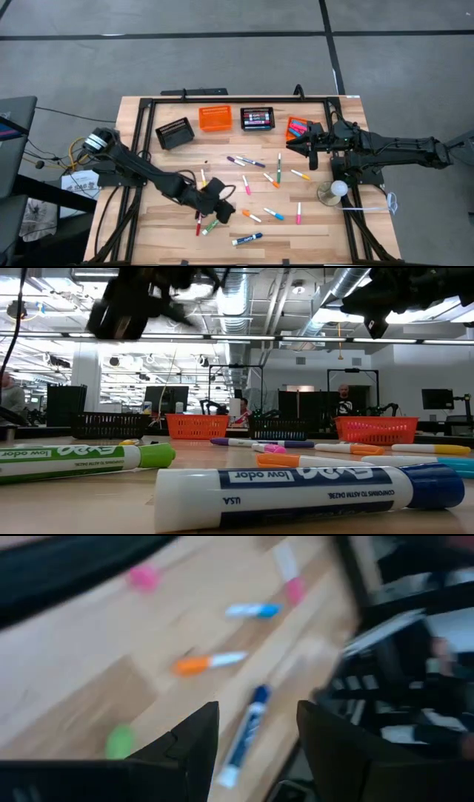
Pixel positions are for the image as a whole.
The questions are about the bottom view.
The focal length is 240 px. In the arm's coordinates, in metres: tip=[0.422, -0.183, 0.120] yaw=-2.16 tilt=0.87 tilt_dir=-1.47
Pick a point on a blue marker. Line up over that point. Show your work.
Blue marker: pixel (248, 724)
Spot straight below the gripper: (148, 711)
Error right in the image ~ 0.108 m
Error up in the image ~ -0.013 m
Image right, in the arm's axes = (cos(yaw), sin(yaw)) = (cos(-2.16), sin(-2.16)) = (-0.556, -0.831)
Image up, in the arm's axes = (-sin(yaw), cos(yaw)) = (0.831, -0.556)
Move = error right * image right + error up * image up = 0.108 * (-0.556, -0.831) + (-0.013) * (0.831, -0.556) = (-0.071, -0.083) m
Goal = tip + move = (0.422, -0.183) + (-0.071, -0.083) = (0.351, -0.266) m
Distance to move = sqrt((-0.071)**2 + (-0.083)**2) = 0.109 m
Lined up before the move (within 0.02 m)? 0.109 >= 0.02, so no
